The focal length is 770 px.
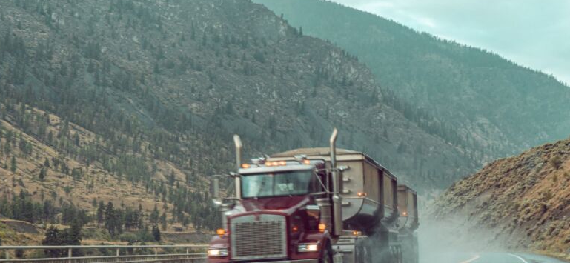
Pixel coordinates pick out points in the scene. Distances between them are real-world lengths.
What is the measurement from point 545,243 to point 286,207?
53.2 metres

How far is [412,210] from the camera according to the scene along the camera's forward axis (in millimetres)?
34831

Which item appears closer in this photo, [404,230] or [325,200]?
[325,200]

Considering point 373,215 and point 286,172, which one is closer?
point 286,172

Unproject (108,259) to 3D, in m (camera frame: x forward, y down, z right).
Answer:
(71.79, 11.91, -16.37)

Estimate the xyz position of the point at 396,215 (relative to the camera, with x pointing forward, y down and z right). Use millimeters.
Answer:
(28741, 3136, 4164)

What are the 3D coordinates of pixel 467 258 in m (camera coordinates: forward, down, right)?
(49.45, 8.20, 11.80)

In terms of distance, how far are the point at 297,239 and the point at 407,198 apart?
16.5 m

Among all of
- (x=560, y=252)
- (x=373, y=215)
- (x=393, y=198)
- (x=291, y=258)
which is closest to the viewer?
(x=291, y=258)

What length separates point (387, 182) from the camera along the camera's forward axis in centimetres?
2717

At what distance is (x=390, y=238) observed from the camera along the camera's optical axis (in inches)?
1081

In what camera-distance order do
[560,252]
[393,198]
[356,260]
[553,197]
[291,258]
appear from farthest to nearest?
[553,197], [560,252], [393,198], [356,260], [291,258]

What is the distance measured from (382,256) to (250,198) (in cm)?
945

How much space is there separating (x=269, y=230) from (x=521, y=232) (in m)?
65.2

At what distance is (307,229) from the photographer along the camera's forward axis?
17400 millimetres

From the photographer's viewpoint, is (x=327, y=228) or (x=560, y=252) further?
(x=560, y=252)

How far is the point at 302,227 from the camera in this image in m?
17.1

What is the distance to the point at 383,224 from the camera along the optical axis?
26.3 meters

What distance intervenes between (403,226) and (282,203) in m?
15.2

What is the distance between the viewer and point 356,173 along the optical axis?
2224 cm

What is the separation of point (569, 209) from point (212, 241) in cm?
5616

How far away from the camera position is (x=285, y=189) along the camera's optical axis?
1799 cm

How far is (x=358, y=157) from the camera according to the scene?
22.5 m
